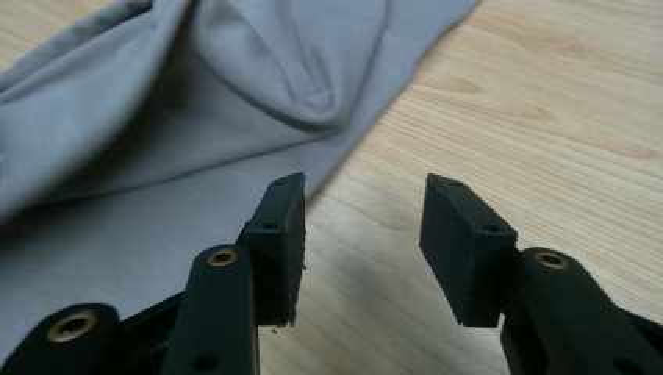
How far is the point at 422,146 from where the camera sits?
16.1cm

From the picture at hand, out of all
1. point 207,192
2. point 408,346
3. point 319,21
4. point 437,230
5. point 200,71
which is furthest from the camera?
point 319,21

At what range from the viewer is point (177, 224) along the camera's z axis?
139mm

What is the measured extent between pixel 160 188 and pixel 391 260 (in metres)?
0.10

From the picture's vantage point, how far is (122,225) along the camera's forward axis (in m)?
0.14

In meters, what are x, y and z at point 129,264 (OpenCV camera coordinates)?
(-0.078, 0.030, 0.130)

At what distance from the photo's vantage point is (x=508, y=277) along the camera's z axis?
72 mm

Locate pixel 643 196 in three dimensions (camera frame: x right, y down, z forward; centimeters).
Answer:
(13.5, 0.4, 14.6)

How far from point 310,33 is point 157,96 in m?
0.09

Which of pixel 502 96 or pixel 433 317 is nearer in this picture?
pixel 433 317

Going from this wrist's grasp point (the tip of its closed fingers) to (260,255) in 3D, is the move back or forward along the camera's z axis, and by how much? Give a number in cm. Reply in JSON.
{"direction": "back", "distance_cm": 4.1}

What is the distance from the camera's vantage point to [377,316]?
4.76 inches

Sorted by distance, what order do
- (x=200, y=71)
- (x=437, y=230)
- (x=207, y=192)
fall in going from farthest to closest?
(x=200, y=71), (x=207, y=192), (x=437, y=230)

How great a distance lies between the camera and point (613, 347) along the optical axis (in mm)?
48

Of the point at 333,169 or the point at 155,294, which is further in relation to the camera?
the point at 333,169

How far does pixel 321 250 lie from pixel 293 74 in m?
0.10

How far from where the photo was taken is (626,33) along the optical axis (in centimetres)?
20.4

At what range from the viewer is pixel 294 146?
0.16 metres

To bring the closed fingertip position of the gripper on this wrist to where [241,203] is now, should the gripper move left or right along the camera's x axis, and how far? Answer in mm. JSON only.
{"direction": "left", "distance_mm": 44}

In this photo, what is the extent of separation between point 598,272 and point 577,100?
0.10 metres

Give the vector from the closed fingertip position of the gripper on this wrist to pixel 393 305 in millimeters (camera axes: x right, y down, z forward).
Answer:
(14, 36, 11)

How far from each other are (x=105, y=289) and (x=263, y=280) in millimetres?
68

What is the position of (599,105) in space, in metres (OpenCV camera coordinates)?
(0.139, -0.042, 0.174)

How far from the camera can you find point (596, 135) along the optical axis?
16.4 cm

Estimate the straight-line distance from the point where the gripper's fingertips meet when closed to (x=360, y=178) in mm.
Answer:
40

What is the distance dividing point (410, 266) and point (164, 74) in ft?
0.50

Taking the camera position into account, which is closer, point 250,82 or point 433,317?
point 433,317
